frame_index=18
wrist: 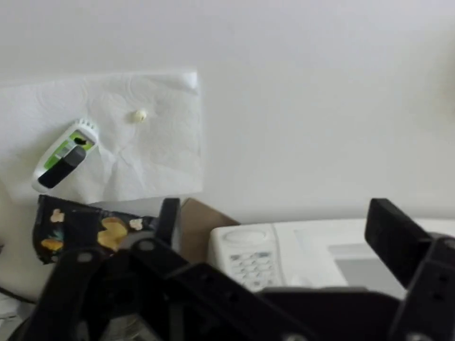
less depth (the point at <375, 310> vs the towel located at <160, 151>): The point at <375, 310>
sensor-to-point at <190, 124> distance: 466 mm
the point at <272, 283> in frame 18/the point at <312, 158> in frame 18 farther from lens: The point at <312, 158> in frame 18
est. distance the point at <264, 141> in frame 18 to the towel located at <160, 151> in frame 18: 151 mm
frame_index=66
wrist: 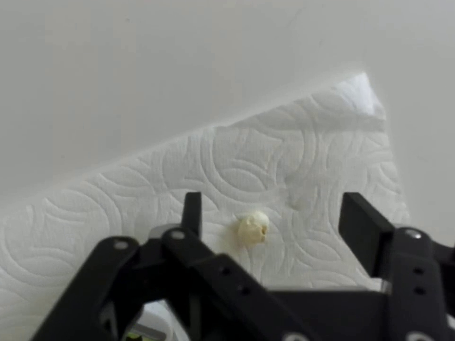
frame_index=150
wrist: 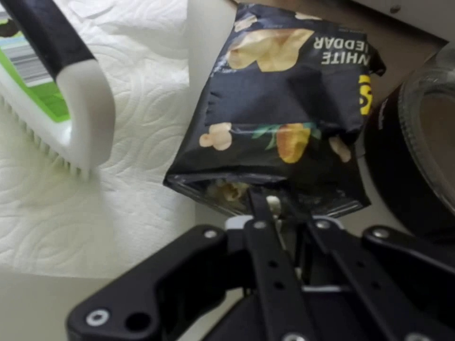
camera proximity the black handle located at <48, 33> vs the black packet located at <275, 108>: The black handle
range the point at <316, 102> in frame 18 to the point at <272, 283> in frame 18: 254 mm
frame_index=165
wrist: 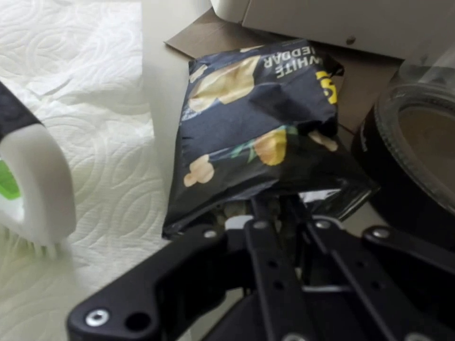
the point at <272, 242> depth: 112 mm
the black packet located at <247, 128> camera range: 175 mm
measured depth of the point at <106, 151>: 190 mm
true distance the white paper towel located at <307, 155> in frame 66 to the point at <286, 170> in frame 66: 13 mm
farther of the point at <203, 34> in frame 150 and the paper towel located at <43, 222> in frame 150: The point at <203, 34> in frame 150
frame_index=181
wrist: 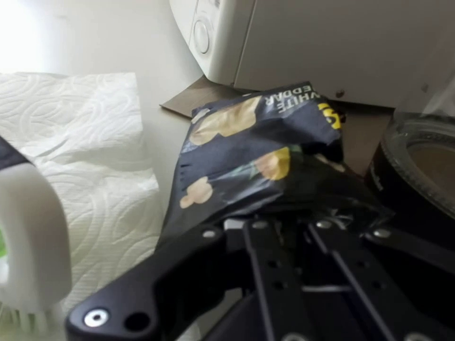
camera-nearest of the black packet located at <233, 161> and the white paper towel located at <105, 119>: The black packet
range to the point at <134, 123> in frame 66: 162 mm
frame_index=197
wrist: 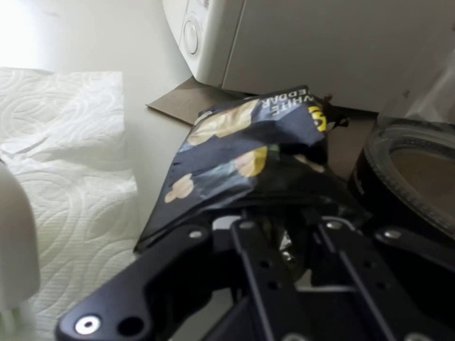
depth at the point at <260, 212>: 143 mm
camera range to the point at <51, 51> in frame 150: 135 mm
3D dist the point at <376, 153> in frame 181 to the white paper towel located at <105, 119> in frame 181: 199 mm
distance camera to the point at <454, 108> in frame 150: 307 mm
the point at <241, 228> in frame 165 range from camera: 133 mm
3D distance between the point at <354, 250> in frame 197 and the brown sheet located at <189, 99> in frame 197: 266 mm
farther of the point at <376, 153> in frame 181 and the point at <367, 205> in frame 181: The point at <376, 153> in frame 181
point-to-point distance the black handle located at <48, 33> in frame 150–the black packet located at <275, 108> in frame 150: 108 mm
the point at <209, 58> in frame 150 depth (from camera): 265 mm
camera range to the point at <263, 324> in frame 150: 75 mm
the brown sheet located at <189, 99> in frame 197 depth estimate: 343 mm
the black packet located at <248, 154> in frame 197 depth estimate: 160 mm
